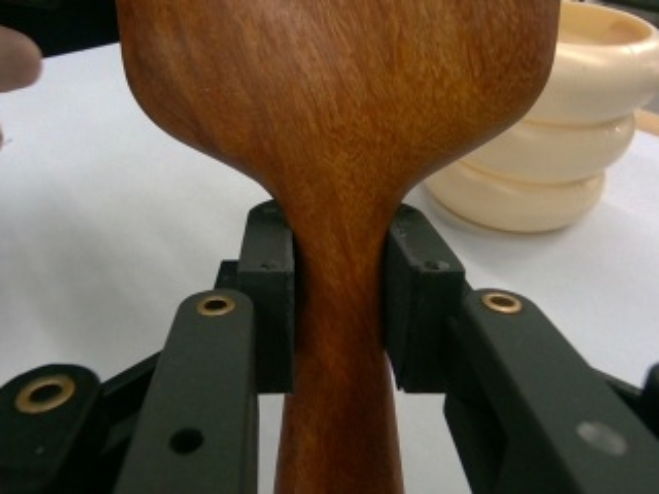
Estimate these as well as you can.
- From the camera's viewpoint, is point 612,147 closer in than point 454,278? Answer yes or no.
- No
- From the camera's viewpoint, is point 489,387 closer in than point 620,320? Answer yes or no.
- Yes
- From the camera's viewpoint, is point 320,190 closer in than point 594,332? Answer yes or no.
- Yes
